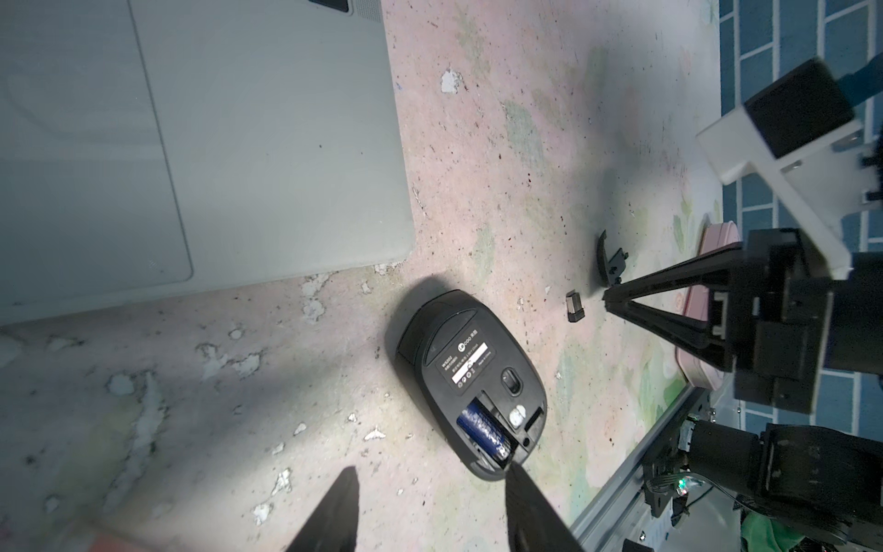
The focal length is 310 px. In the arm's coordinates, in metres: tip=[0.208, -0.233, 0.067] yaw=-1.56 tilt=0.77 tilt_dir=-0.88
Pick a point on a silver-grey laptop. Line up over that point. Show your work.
Silver-grey laptop: pixel (203, 163)
Spot straight below the gripper: (359, 415)
Error right in the image ≈ -0.054 m
Error up in the image ≈ 0.090 m
Image right, in the arm's axes = (cos(yaw), sin(yaw)) = (cos(-1.56), sin(-1.56)) = (0.011, -1.000)
Image up, in the arm's axes = (-sin(yaw), cos(yaw)) = (1.000, 0.011)
Move = error right × image right + error up × image up = -0.054 × (0.011, -1.000) + 0.090 × (1.000, 0.011) = (0.089, 0.055) m
Target = tip + move = (0.208, -0.233) + (0.089, 0.055) = (0.297, -0.178) m
Distance to move = √(0.089² + 0.055²) = 0.105 m
Lined up to begin with (within 0.02 m)? 0.105 ≥ 0.02, so no
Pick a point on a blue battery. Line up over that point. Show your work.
Blue battery: pixel (479, 426)
Spot straight below the gripper: (359, 415)
Error right in the image ≈ 0.046 m
Error up in the image ≈ -0.005 m
Image right, in the arm's axes = (cos(yaw), sin(yaw)) = (cos(-1.56), sin(-1.56)) = (0.011, -1.000)
Image up, in the arm's axes = (-sin(yaw), cos(yaw)) = (1.000, 0.011)
Move = error right × image right + error up × image up = 0.046 × (0.011, -1.000) + (-0.005) × (1.000, 0.011) = (-0.004, -0.046) m
Target = tip + move = (0.208, -0.233) + (-0.004, -0.046) = (0.204, -0.279) m
Distance to move = √((-0.004)² + (-0.046)²) = 0.046 m
Lined up to begin with (within 0.02 m)? 0.046 ≥ 0.02, so no
